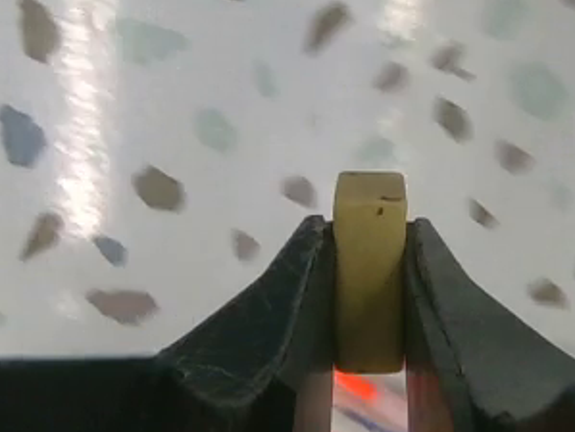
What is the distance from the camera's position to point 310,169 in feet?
0.757

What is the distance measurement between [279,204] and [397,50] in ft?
0.193

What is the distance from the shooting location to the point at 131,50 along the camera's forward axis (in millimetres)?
219

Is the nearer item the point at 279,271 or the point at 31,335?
the point at 279,271

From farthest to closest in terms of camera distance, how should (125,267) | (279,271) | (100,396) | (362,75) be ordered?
1. (125,267)
2. (362,75)
3. (279,271)
4. (100,396)

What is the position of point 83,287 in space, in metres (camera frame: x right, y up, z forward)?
(-0.062, -0.021, 0.244)

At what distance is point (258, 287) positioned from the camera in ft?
0.353

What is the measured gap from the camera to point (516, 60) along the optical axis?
219 mm

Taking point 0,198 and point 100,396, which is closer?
point 100,396

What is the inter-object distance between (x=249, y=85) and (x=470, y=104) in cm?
6.7

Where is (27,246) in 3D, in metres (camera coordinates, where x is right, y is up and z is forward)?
(-0.077, -0.009, 0.240)

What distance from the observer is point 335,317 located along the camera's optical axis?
0.127 meters

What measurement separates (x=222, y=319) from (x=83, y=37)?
0.145 meters

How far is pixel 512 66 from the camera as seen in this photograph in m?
0.219

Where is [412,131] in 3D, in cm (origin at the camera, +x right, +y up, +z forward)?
(3.8, 2.6, 22.6)

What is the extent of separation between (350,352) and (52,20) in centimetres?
14.0

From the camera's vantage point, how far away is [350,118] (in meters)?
0.225

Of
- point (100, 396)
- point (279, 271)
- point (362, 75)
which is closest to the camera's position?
point (100, 396)

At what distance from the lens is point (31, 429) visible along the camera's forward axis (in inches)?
1.40

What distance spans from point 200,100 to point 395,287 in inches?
4.57

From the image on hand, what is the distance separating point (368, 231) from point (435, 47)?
0.362 feet

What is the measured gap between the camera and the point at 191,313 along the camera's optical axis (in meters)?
0.247
